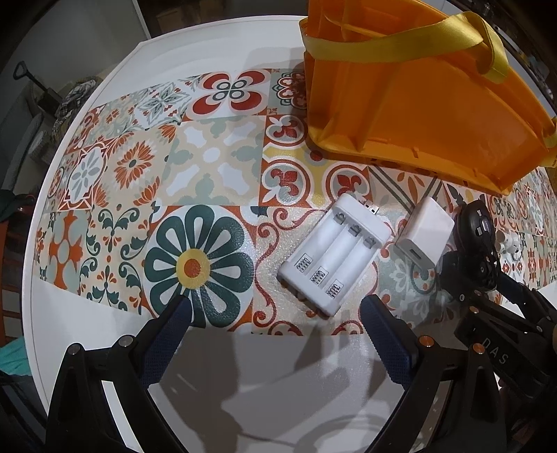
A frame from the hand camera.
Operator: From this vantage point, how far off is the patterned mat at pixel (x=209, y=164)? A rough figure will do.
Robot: approximately 17 cm
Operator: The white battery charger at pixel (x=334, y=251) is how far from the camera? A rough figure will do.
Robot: approximately 14 cm
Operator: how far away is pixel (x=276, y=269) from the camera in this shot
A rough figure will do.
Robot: approximately 15 cm
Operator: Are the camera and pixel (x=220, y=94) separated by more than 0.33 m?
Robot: nope
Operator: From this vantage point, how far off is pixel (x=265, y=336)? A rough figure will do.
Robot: approximately 14 cm
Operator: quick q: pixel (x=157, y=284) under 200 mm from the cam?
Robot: yep
